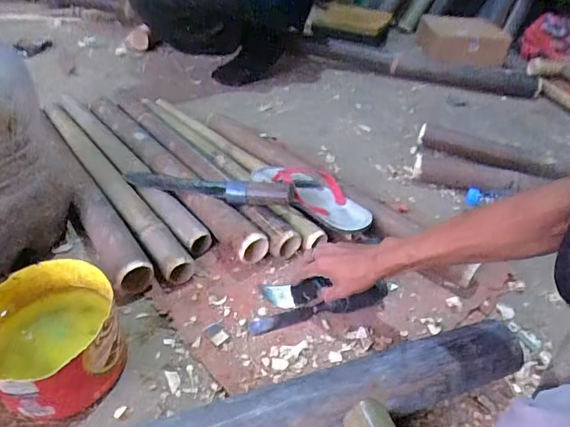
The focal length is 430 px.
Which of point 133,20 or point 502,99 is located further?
point 133,20

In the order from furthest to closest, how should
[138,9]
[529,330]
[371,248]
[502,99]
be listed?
[138,9], [502,99], [529,330], [371,248]

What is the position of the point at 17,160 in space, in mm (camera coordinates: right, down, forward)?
(-343, -69, 557)

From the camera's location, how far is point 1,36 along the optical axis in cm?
133.0

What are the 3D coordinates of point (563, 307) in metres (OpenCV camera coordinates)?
(0.406, 0.138, 0.635)

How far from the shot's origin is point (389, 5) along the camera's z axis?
4.181ft

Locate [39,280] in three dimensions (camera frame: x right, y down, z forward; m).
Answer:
(-0.300, 0.082, 0.531)

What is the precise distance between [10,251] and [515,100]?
1138 millimetres

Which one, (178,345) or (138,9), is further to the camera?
(138,9)

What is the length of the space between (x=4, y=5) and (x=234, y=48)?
1200mm

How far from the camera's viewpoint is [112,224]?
674 mm

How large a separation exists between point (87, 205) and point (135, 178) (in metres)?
0.104

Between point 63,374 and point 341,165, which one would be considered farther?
point 341,165

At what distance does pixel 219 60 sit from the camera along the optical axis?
1247mm

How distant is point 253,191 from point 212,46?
0.667 meters

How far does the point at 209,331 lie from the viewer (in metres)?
0.579

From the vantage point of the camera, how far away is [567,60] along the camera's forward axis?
3.840 feet

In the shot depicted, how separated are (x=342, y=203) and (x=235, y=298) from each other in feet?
0.762

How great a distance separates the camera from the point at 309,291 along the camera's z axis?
0.627 m

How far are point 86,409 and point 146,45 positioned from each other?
1330mm

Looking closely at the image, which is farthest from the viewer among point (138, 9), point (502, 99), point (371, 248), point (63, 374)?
point (138, 9)

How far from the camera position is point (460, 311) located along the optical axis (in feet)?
2.034

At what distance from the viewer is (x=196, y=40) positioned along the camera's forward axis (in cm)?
120.7
